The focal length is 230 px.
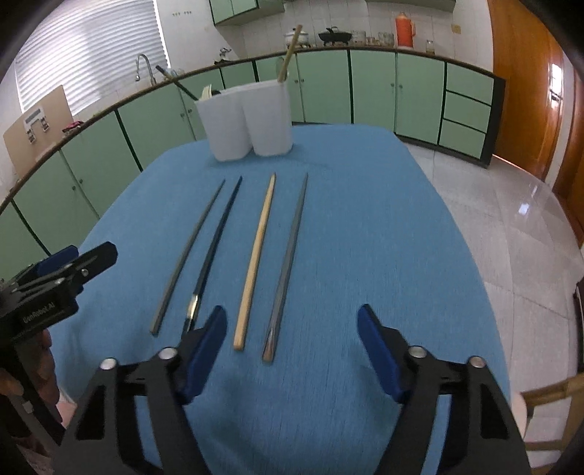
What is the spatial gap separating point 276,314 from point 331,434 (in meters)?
0.094

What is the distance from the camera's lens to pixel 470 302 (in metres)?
0.139

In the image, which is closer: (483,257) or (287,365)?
(287,365)

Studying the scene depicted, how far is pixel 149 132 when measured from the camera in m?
1.138

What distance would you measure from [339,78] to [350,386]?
1.950 m

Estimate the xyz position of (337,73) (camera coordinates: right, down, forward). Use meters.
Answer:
(0.357, -1.393, 1.357)

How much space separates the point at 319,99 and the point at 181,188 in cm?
180.5

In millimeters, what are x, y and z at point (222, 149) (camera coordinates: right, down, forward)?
(-120, -172, 348)

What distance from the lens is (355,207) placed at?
23.4 cm

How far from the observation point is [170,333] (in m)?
0.158

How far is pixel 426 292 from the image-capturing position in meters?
0.154

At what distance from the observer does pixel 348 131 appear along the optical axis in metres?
0.404

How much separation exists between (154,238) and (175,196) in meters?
0.097

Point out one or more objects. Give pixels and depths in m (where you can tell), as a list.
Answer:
- cloth [383, 237]: 0.200 m
- tiled floor [511, 204]
- wooden chopstick [255, 255]: 0.198 m
- metal chopstick [288, 262]: 0.192 m
- holder [251, 120]: 0.307 m

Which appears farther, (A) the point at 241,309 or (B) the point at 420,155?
(B) the point at 420,155

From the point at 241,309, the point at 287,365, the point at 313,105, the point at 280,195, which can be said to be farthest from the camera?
the point at 313,105

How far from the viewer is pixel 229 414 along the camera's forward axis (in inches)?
4.44

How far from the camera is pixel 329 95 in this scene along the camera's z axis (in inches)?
60.89
